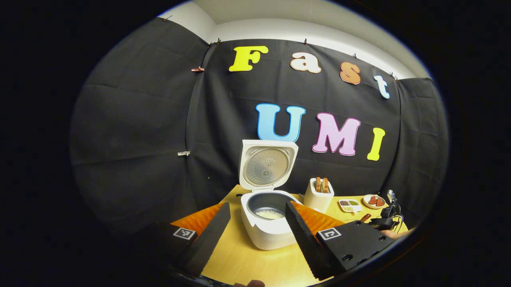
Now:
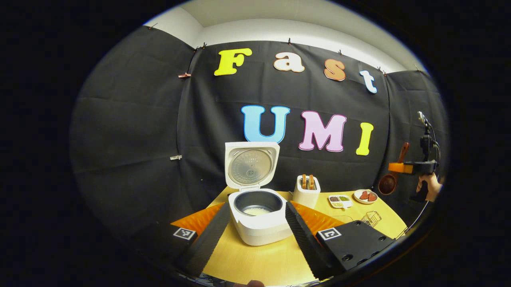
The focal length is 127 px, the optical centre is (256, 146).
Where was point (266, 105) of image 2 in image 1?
[282, 105]
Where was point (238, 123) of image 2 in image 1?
[252, 121]
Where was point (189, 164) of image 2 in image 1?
[196, 160]
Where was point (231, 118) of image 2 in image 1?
[245, 116]
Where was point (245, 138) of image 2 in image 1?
[258, 137]
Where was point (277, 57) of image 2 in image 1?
[293, 57]
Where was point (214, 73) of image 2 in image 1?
[229, 69]
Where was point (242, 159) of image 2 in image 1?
[259, 158]
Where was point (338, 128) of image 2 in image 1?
[352, 132]
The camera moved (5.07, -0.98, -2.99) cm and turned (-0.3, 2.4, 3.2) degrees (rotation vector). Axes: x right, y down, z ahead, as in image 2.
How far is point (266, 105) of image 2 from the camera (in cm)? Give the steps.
In image 1: (282, 105)
Lens distortion: too large to triangulate
Depth by eye ≈ 81.7 cm
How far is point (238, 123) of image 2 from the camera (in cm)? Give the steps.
In image 1: (252, 121)
Lens distortion: small
Without the rotation = (252, 121) rotated by (0.3, -2.4, -3.2) degrees = (245, 121)
Shift in x = 245 - 238 = 7 px, too small to triangulate
Depth by eye ≈ 85.9 cm
